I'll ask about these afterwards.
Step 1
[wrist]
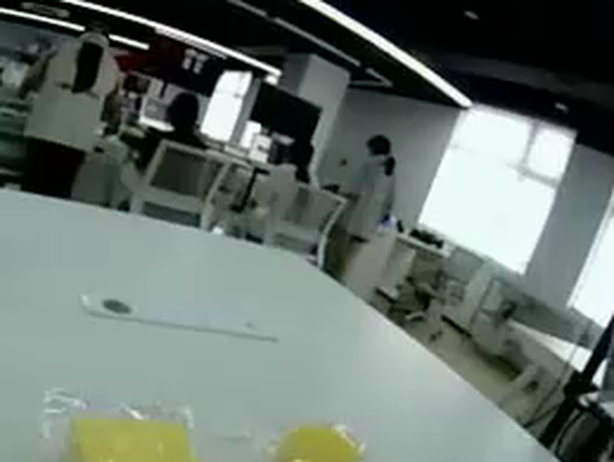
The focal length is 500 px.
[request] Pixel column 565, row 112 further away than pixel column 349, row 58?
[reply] no
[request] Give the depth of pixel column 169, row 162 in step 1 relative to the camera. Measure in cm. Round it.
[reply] 277
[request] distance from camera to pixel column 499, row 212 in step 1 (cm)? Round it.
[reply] 551
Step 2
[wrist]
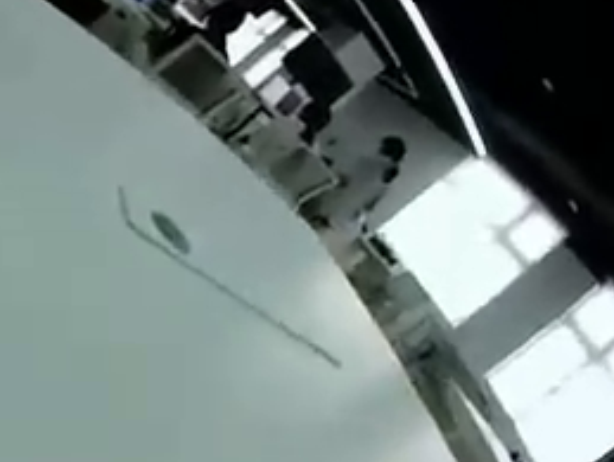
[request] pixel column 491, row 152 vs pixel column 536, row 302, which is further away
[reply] pixel column 491, row 152
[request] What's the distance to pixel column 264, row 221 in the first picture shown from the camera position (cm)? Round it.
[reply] 348
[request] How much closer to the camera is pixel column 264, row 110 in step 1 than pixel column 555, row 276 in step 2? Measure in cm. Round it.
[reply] 109
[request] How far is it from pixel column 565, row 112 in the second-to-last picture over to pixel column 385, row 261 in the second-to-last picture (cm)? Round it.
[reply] 282
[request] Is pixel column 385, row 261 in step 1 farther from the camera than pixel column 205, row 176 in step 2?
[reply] yes
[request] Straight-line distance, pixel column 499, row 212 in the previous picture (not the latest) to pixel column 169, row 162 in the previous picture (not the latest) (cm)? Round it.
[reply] 405
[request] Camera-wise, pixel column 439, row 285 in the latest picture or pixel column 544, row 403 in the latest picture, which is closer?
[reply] pixel column 544, row 403 in the latest picture
